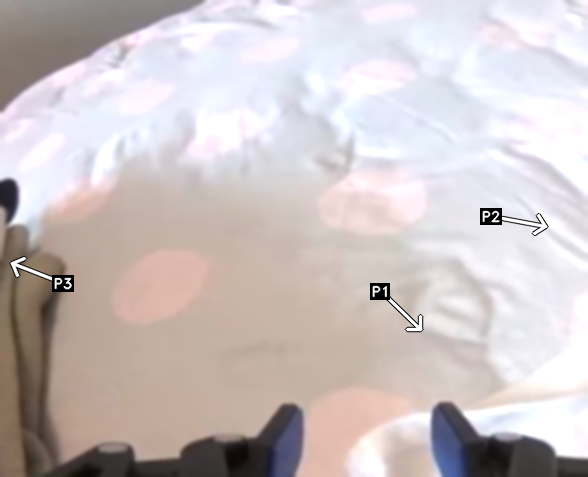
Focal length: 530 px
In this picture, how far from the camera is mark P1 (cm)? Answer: 25.6 cm.
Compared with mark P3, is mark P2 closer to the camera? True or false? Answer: True.
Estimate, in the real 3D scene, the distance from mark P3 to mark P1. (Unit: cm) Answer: 29.8 cm.
